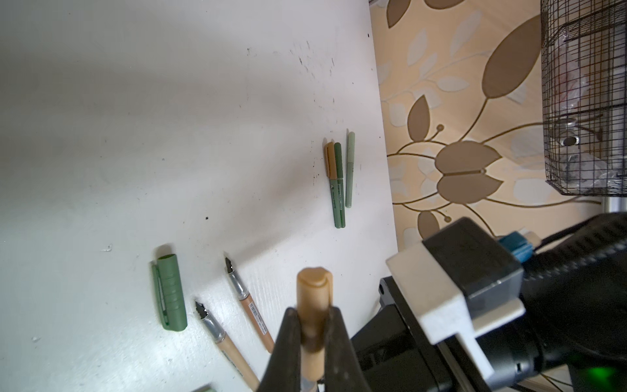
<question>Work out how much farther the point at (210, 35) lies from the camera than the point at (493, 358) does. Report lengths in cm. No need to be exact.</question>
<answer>8</answer>
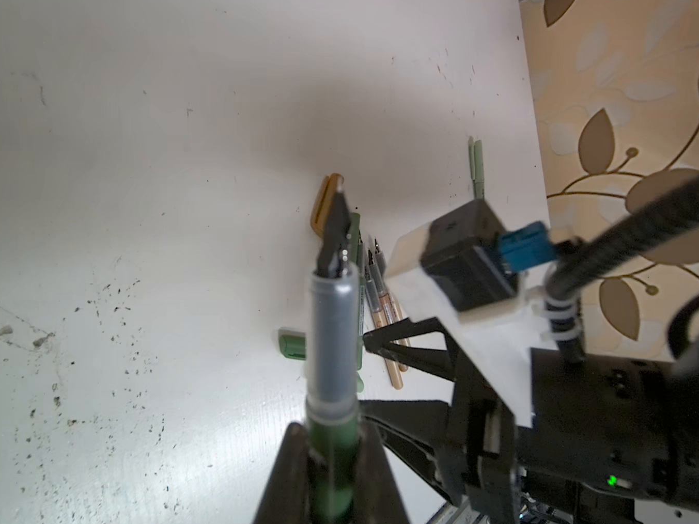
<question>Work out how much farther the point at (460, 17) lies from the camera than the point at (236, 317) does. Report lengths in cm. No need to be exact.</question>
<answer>26</answer>
